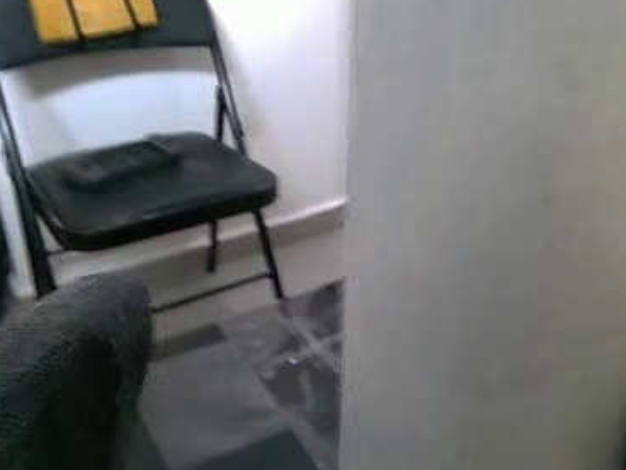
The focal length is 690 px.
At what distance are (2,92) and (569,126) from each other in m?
1.120

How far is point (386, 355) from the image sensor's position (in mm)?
68

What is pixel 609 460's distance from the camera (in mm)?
72

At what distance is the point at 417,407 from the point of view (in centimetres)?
6.8

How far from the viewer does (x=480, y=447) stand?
0.067 metres

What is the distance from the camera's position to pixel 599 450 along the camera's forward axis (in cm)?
7.0

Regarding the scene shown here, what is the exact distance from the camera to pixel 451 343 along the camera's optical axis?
6.4 centimetres

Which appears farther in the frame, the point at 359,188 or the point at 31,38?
the point at 31,38

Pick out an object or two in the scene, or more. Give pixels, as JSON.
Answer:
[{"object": "black folding chair", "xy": [128, 103]}]

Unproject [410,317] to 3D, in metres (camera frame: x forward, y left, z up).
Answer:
(0.065, -0.009, -0.008)

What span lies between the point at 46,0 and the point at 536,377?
1.103 meters

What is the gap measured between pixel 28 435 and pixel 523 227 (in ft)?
0.161

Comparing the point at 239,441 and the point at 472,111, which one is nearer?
the point at 472,111

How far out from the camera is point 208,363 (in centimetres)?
29.1

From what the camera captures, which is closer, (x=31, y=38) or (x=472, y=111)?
(x=472, y=111)

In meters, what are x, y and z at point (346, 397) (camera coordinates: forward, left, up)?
(0.075, -0.004, -0.017)

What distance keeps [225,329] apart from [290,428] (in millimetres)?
65

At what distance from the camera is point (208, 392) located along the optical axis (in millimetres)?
276
